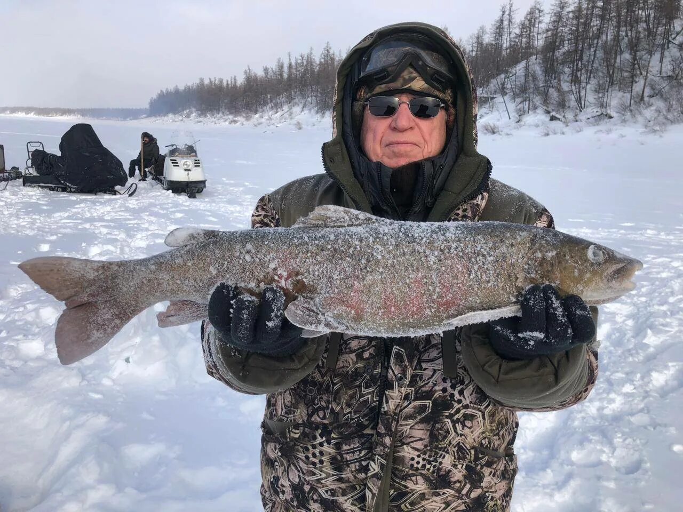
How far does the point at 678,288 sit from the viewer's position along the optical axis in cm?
588

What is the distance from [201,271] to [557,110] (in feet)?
112

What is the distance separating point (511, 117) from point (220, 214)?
28.2 meters

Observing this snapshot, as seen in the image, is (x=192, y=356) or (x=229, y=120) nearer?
(x=192, y=356)

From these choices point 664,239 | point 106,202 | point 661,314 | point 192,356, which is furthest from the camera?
point 106,202

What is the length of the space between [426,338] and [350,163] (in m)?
1.05

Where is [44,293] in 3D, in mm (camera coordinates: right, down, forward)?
(-3501, 443, 5043)

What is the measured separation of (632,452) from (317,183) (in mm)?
3057

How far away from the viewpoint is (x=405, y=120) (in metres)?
2.24

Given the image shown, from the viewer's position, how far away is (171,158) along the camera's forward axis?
1311 cm

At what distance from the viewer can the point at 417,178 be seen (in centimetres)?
238

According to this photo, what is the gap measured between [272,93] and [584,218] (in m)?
73.0

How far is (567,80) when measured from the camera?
35719 mm

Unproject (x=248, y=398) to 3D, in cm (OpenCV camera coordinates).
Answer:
(-84, 128, 387)

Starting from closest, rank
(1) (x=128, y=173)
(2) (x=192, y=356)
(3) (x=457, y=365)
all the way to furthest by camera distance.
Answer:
1. (3) (x=457, y=365)
2. (2) (x=192, y=356)
3. (1) (x=128, y=173)

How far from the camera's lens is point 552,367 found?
1.86m

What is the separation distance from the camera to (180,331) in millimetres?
4648

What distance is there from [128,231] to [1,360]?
469cm

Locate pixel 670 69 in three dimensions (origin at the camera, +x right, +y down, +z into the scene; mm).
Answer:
(22335, -12698, 29094)

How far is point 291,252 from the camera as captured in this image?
6.65 ft

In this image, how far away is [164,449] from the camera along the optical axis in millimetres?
3223

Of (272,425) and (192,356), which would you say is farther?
(192,356)
